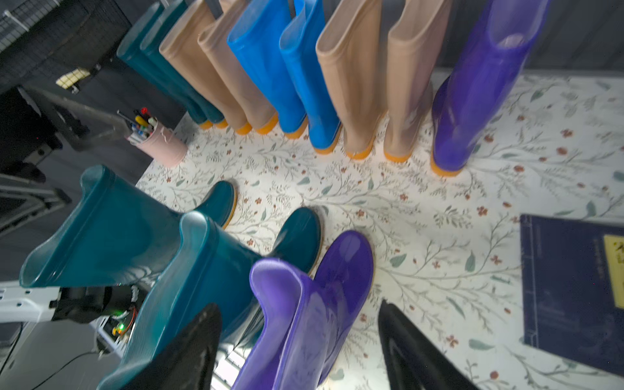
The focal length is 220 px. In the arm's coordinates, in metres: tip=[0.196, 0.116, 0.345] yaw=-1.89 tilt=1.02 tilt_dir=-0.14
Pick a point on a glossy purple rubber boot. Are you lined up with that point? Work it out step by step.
Glossy purple rubber boot: at (289, 339)
Going straight down, the gripper lands at: (356, 326)
Gap right in the image ≈ -0.029 m
Gap up in the image ≈ -0.011 m
Image right, in the arm's axes = (cos(yaw), sin(yaw)) = (cos(-1.89), sin(-1.89)) = (-0.314, -0.949)
Image up, in the arm's axes = (-sin(yaw), cos(yaw)) = (0.949, -0.314)
Move = gap right × image right + gap up × image up = -0.029 × (-0.314, -0.949) + (-0.011) × (0.949, -0.314) = (-0.001, 0.031) m
Target = tip + move = (0.196, 0.116) + (-0.001, 0.031) = (0.195, 0.147) m
Length of the move = √((-0.001)² + 0.031²) = 0.031 m
Lined up (within 0.02 m)? 0.031 ≥ 0.02, so no
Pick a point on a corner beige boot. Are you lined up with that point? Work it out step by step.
Corner beige boot: at (417, 34)
Going straight down, the gripper lands at: (356, 326)
Gap right in the image ≈ 0.112 m
Gap up in the image ≈ 0.253 m
Image right, in the arm's axes = (cos(yaw), sin(yaw)) = (cos(-1.89), sin(-1.89)) = (-0.314, -0.949)
Image up, in the arm's axes = (-sin(yaw), cos(yaw)) = (0.949, -0.314)
Move = gap right × image right + gap up × image up = 0.112 × (-0.314, -0.949) + 0.253 × (0.949, -0.314) = (0.205, -0.186) m
Target = tip + move = (0.196, 0.116) + (0.205, -0.186) = (0.401, -0.070) m
Length of the move = √(0.205² + (-0.186)²) = 0.277 m
Lined up (within 0.02 m)? 0.277 ≥ 0.02, so no
